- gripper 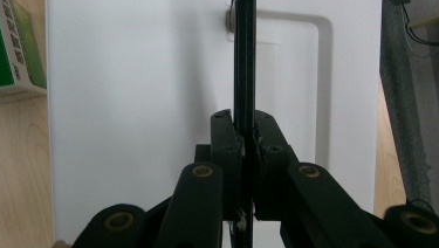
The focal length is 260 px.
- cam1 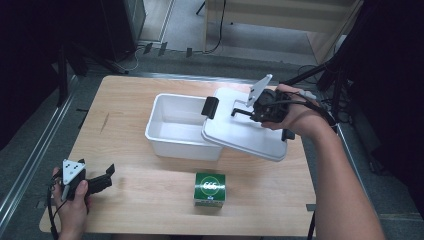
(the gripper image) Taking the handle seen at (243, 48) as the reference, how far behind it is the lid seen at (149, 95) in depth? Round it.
about 7 cm
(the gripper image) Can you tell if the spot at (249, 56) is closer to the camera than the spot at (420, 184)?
yes
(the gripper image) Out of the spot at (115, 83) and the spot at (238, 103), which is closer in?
the spot at (238, 103)
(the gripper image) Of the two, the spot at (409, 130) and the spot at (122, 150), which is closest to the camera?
the spot at (122, 150)
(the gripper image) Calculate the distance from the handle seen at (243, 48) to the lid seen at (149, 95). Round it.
about 9 cm
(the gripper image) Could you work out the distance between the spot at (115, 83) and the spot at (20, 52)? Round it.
about 12 cm
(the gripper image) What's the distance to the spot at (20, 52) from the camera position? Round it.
about 21 cm
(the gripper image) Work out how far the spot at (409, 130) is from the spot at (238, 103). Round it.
about 152 cm
